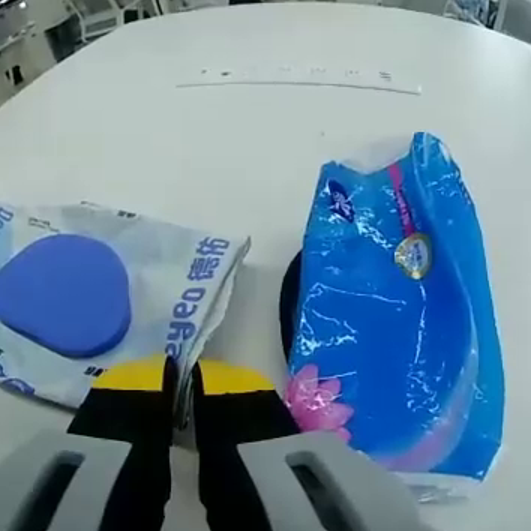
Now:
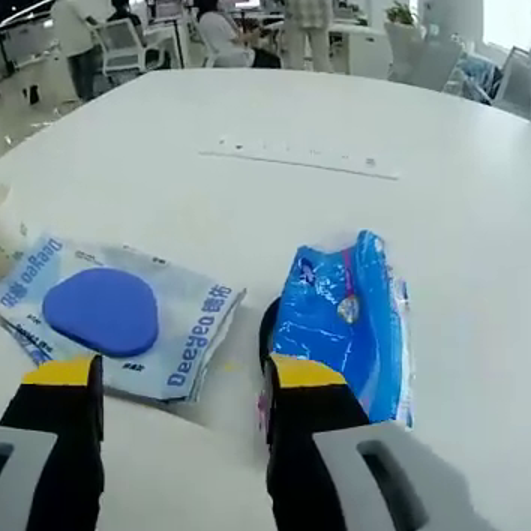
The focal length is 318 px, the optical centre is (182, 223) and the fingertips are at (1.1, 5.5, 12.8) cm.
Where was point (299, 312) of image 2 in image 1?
[335, 267]
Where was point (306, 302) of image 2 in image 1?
[345, 248]
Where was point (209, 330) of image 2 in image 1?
[197, 309]
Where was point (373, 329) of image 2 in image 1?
[461, 283]
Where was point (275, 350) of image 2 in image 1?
[301, 330]
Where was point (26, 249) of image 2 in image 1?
out of view
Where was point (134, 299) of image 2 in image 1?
[97, 271]
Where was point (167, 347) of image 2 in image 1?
[142, 339]
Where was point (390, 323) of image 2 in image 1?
[483, 273]
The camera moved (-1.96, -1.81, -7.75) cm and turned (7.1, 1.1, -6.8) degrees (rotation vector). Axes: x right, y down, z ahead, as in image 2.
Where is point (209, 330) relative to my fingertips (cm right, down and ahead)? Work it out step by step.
In image 1: (197, 309)
Lens distortion: small
Corrected for the turn = (197, 309) rotated by (-7.1, -1.1, 6.8) degrees = (178, 354)
Shift in x = 178 - 209 = -31 px
Pixels from centre = 178 - 182 = -4 px
Depth = (focal length * move right - pixels from centre * move ahead) / shift = (318 * (-1.96) - (-4) * (-7.75)) / (-31) = (-623.28 - 31) / (-31) = -654.28 / (-31) = 21.1 cm
Right of the camera ~ 1.9 cm
Down from the camera ~ 7.4 cm
From the fingertips = (right, down, depth) - fingertips = (1.9, 7.4, 21.1) - (1.1, 5.5, 12.8) = (0.8, 1.9, 8.3) cm
Between the fingers? no
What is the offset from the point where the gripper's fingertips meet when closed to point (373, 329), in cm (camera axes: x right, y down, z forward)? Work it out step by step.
In image 1: (461, 283)
Lens distortion: too large to triangulate
Depth by eye ~ 15.0 cm
Right of the camera ~ 10.9 cm
Down from the camera ~ 6.0 cm
From the fingertips = (right, down, depth) - fingertips = (10.9, 6.0, 15.0) - (1.1, 5.5, 12.8) = (9.8, 0.5, 2.2) cm
Between the fingers? no
